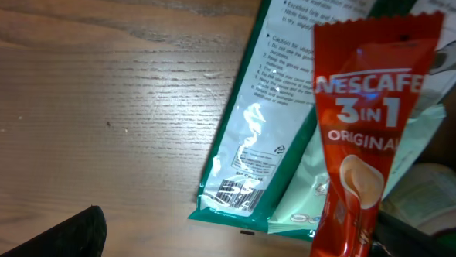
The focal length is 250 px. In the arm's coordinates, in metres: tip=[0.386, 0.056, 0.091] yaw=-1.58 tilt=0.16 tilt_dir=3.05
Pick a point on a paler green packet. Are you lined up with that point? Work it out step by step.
Paler green packet: pixel (307, 186)
Where the gripper would land: (226, 108)
Gap right in the image ~ 0.057 m
Gap up in the image ~ -0.047 m
Image right, in the arm's axes = (cos(yaw), sin(yaw)) = (cos(-1.58), sin(-1.58)) = (-0.009, -1.000)
Image up, in the arm's axes = (-sin(yaw), cos(yaw)) = (1.000, -0.009)
Move = gap right * image right + gap up * image up = 0.057 * (-0.009, -1.000) + (-0.047) * (1.000, -0.009) = (-0.048, -0.057) m
New position = tip + move = (0.386, 0.056) + (-0.048, -0.057) = (0.338, -0.001) m
Length of the move = sqrt((-0.048)**2 + (-0.057)**2) = 0.075 m
Lined up (within 0.02 m)? 0.075 >= 0.02, so no
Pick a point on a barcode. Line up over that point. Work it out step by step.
Barcode: pixel (238, 192)
Where the gripper would land: (226, 108)
Gap right in the image ~ 0.011 m
Gap up in the image ~ -0.081 m
Image right, in the arm's axes = (cos(yaw), sin(yaw)) = (cos(-1.58), sin(-1.58)) = (-0.009, -1.000)
Image up, in the arm's axes = (-sin(yaw), cos(yaw)) = (1.000, -0.009)
Move = gap right * image right + gap up * image up = 0.011 * (-0.009, -1.000) + (-0.081) * (1.000, -0.009) = (-0.081, -0.010) m
New position = tip + move = (0.386, 0.056) + (-0.081, -0.010) = (0.305, 0.046) m
Length of the move = sqrt((-0.081)**2 + (-0.010)**2) = 0.082 m
Already lined up (within 0.02 m)? 0.082 >= 0.02, so no
